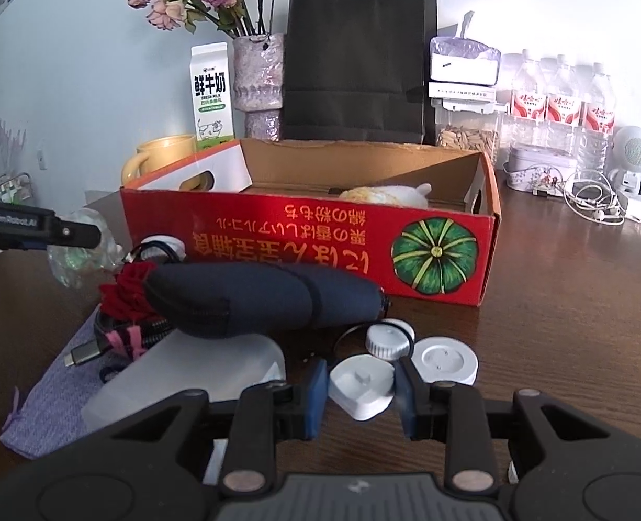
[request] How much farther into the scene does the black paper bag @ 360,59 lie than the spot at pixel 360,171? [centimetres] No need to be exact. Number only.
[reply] 10
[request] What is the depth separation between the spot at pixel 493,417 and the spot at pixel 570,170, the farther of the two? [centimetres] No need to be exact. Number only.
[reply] 40
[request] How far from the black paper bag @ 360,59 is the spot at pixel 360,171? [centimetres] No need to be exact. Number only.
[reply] 24
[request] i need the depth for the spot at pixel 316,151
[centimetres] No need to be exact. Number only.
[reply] 49
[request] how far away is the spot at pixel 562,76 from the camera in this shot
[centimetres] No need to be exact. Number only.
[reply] 51
